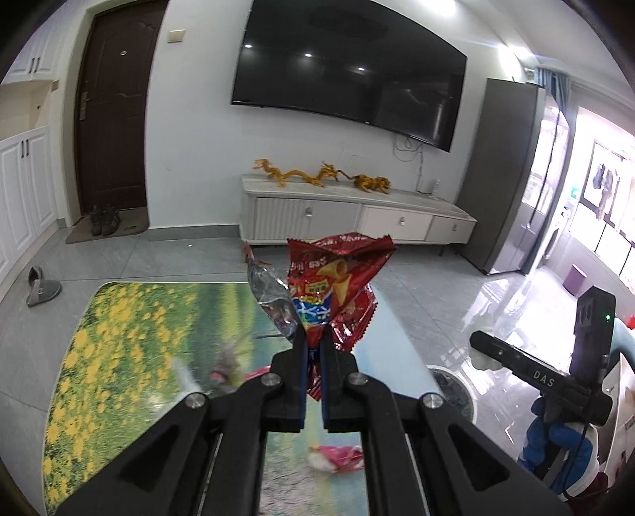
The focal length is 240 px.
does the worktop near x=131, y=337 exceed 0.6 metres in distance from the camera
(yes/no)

no

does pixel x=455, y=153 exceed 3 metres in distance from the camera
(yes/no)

no

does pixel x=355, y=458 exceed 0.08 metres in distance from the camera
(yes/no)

yes

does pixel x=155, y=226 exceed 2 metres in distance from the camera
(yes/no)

no

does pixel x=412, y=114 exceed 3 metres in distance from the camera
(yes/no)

no

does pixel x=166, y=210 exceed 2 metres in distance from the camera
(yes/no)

no

